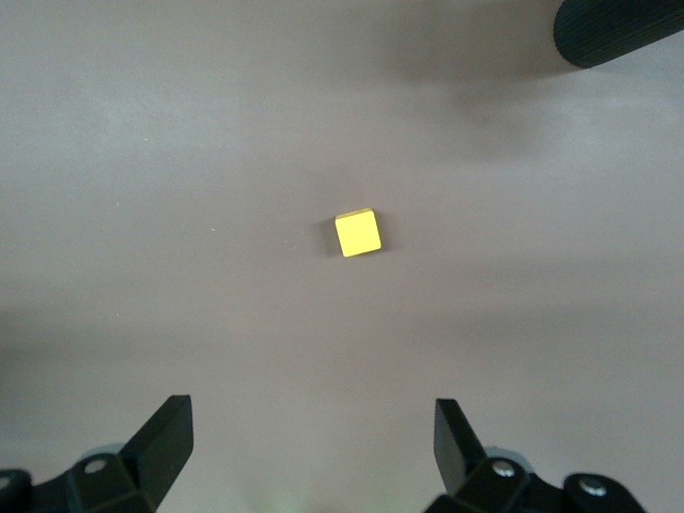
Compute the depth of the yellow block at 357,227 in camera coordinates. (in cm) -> Roughly 51.8 cm.
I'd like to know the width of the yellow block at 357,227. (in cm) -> Roughly 4.8 cm.
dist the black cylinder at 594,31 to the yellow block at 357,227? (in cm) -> Roughly 33.6 cm.
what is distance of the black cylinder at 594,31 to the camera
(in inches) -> Roughly 17.4 in.
